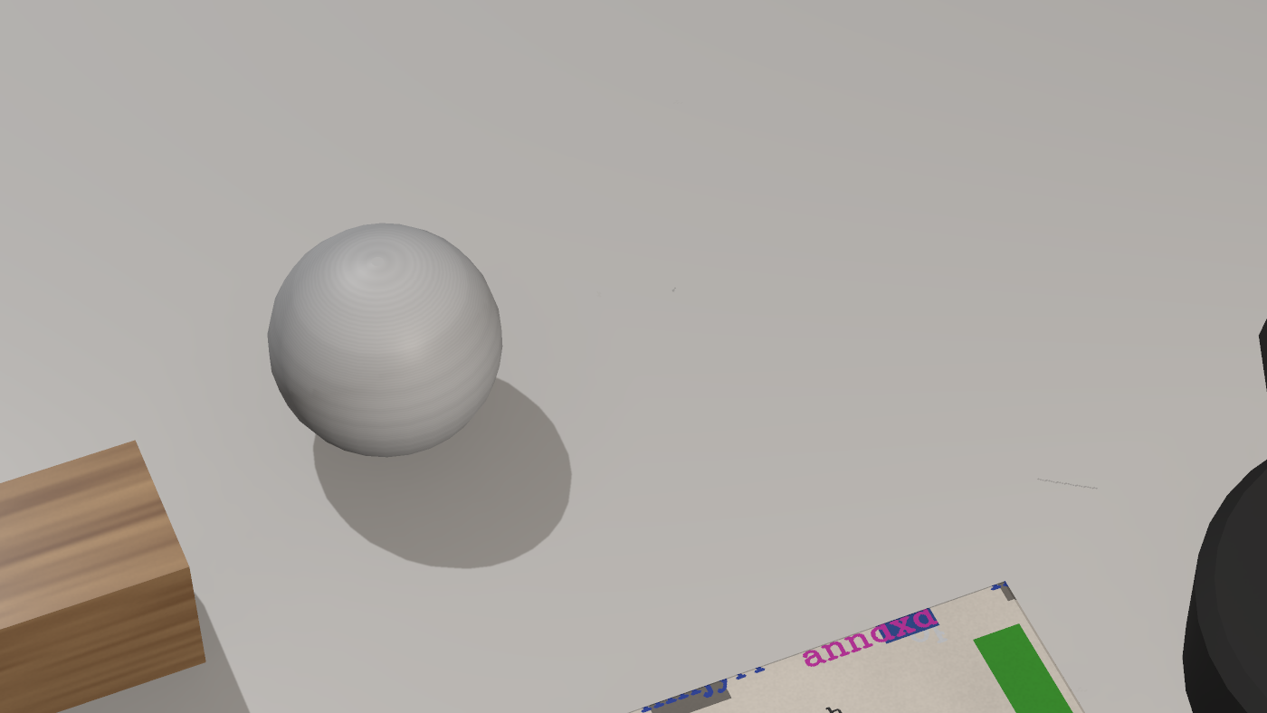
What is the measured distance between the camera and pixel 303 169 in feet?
3.118

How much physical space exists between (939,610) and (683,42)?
0.231 meters

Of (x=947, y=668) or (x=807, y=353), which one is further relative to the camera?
(x=807, y=353)

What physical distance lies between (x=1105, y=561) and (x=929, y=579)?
4.3 cm

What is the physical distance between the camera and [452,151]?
954 millimetres

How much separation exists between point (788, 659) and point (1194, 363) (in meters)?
0.163

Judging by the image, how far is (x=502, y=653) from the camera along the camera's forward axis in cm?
84.7

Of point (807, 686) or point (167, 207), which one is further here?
point (167, 207)

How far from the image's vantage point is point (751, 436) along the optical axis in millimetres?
889

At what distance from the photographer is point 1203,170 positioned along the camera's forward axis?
94.6 cm

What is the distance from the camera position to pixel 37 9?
3.252 ft

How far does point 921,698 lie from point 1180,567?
100mm

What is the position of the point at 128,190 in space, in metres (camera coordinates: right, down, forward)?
(-0.133, -0.044, 0.946)

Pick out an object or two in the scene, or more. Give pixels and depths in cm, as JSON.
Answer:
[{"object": "ball", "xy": [385, 340], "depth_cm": 84.5}]

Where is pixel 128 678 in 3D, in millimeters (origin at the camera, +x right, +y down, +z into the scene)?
(-118, 75, 839)

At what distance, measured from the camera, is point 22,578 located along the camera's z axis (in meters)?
0.817

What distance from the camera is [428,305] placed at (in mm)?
849

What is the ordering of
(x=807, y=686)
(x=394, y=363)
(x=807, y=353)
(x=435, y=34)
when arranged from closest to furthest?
(x=807, y=686) < (x=394, y=363) < (x=807, y=353) < (x=435, y=34)
